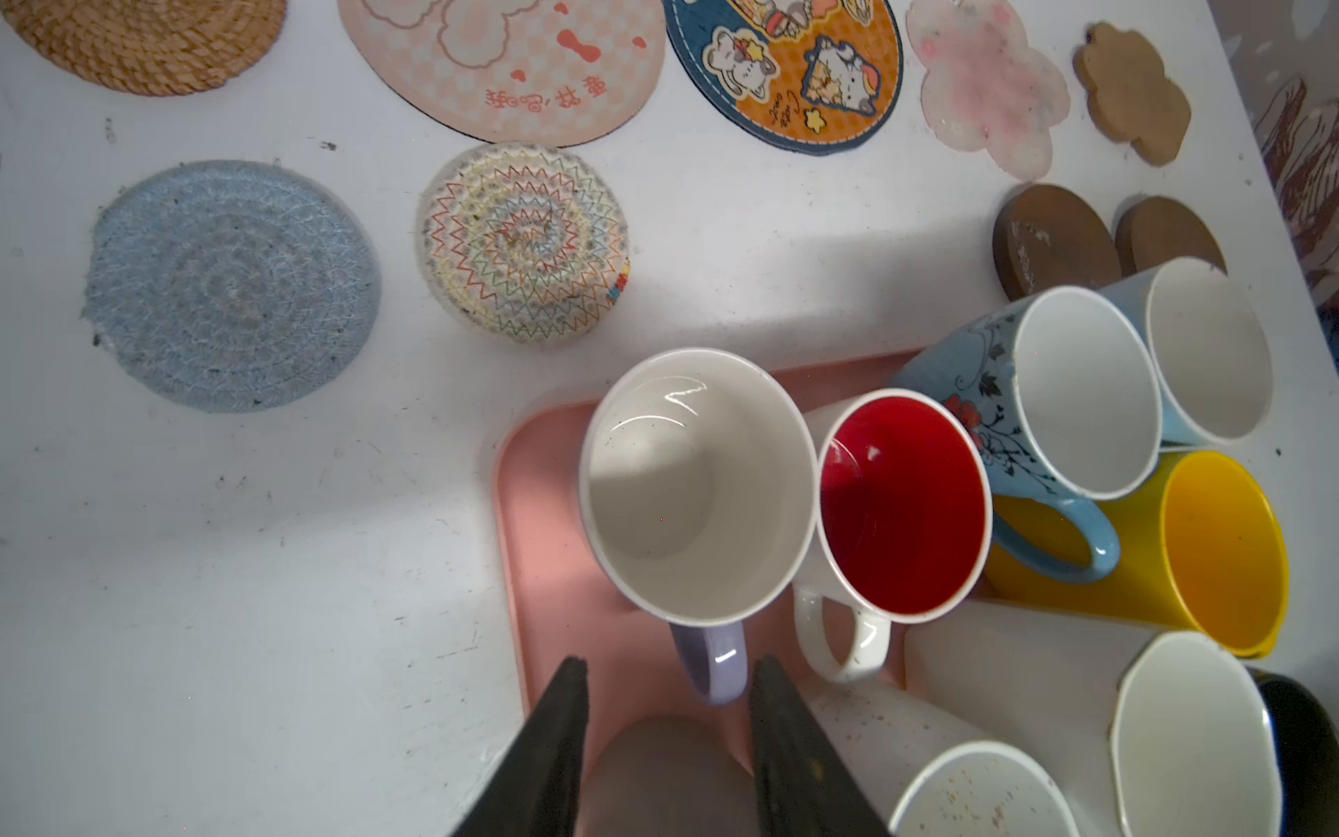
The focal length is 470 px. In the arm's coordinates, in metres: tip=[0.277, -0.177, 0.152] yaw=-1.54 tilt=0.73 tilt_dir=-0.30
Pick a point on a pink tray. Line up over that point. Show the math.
Pink tray: at (574, 614)
Spot straight below the gripper: (584, 584)
Error right in the image: about -0.004 m
Error up in the image: about -0.013 m
Image right, in the arm's axes = (cos(yaw), sin(yaw)) = (cos(-1.54), sin(-1.54)) = (0.031, -1.000)
Image up, in the arm's axes = (-sin(yaw), cos(yaw)) = (1.000, 0.031)
Move = error right * image right + error up * image up = -0.004 * (0.031, -1.000) + (-0.013) * (1.000, 0.031) = (-0.013, 0.004) m
Target = tip + move = (0.277, -0.177) + (-0.013, 0.004) = (0.264, -0.173) m
Distance to move = sqrt((-0.013)^2 + 0.004^2) = 0.014 m
Lined up before moving (within 0.02 m)? 0.014 < 0.02, so yes
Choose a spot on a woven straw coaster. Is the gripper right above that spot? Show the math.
Woven straw coaster: at (523, 242)
Spot straight below the gripper: (584, 584)
Error right in the image: about -0.038 m
Error up in the image: about 0.160 m
Image right, in the arm's axes = (cos(yaw), sin(yaw)) = (cos(-1.54), sin(-1.54)) = (0.031, -1.000)
Image up, in the arm's axes = (-sin(yaw), cos(yaw)) = (1.000, 0.031)
Move = error right * image right + error up * image up = -0.038 * (0.031, -1.000) + 0.160 * (1.000, 0.031) = (0.159, 0.043) m
Target = tip + move = (0.277, -0.177) + (0.159, 0.043) = (0.436, -0.134) m
Distance to move = sqrt(0.159^2 + 0.043^2) = 0.165 m
Lined up (within 0.02 m)? 0.165 >= 0.02, so no
